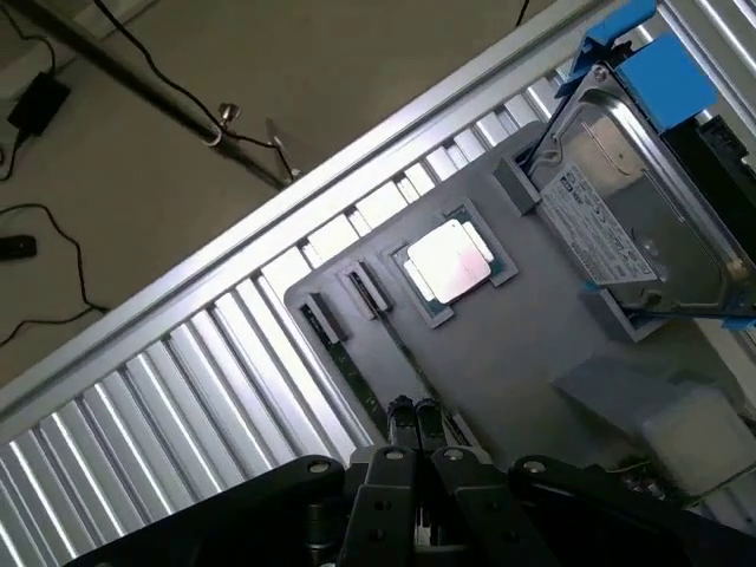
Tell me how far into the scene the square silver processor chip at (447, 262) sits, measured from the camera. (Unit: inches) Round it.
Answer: It's 11 in away.
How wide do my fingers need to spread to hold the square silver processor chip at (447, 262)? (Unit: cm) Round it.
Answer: Maybe 5 cm.
